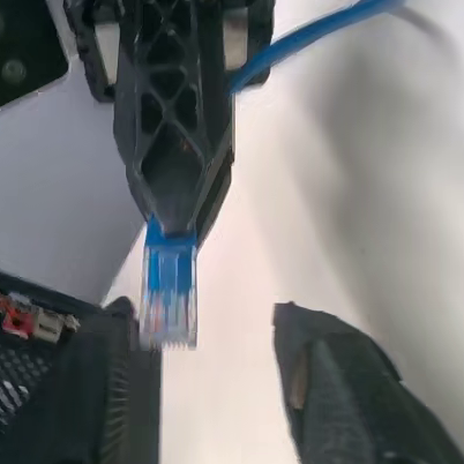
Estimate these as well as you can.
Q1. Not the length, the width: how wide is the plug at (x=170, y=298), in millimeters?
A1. 11 millimeters

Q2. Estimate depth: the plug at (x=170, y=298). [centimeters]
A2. 9 centimeters

